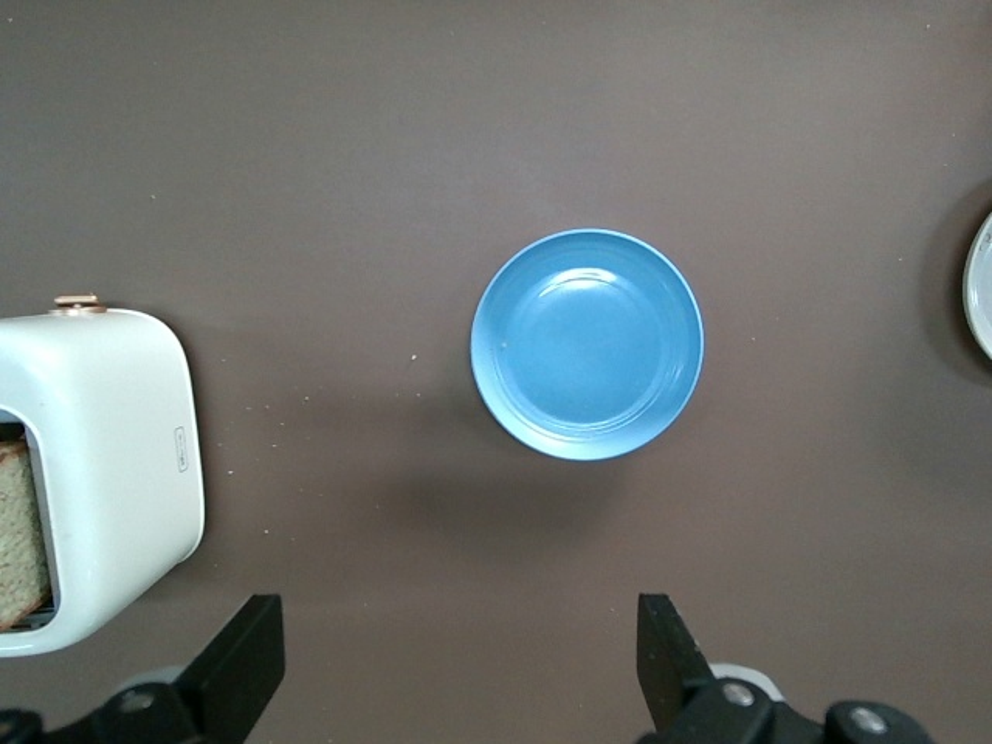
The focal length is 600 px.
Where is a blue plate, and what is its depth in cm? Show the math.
Pixel: (586, 329)
Edge pixels: (471, 344), (702, 344)
Size in pixels = 702 - 471 = 231 px
Physical size ≈ 19.7 cm
Depth = focal length * physical size / size in pixels = 600 * 19.7 / 231 = 51.2 cm
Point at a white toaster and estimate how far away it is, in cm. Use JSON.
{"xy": [95, 378], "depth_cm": 39.8}
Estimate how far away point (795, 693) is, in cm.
59.3
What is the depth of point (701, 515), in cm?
56.2
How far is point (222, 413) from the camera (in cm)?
53.7
